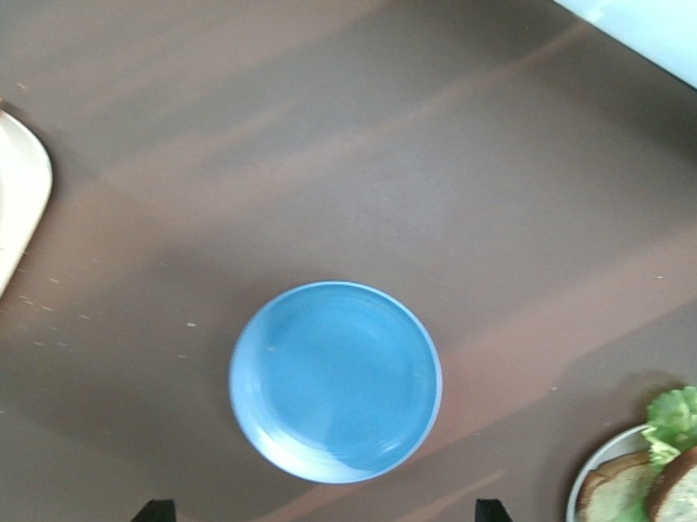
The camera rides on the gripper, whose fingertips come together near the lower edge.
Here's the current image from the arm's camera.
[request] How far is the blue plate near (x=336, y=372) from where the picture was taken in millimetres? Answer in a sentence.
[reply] The depth of the blue plate is 499 millimetres.
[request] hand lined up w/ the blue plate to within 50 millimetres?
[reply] yes
